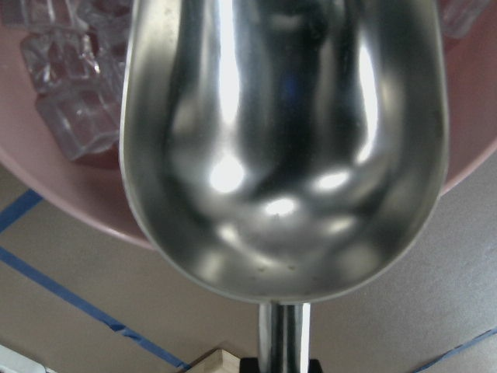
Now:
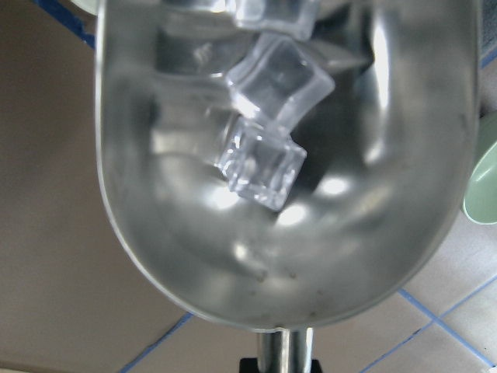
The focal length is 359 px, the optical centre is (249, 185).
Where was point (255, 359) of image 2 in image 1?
on the gripper
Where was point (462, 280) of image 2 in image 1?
out of view
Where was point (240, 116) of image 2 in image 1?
out of view
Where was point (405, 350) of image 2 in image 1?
out of view
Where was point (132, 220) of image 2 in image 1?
moved
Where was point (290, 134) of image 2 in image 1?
out of view
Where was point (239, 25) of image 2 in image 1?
out of view
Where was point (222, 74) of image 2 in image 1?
out of view
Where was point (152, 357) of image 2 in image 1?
out of view
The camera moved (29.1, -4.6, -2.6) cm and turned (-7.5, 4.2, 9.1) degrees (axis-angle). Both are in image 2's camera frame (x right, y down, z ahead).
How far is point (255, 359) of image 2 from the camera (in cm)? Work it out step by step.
In image 1: it moves with the camera, so can't triangulate
Depth: about 12.8 cm
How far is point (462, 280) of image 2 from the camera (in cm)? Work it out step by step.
In image 1: out of view, so can't triangulate
Depth: about 56.8 cm
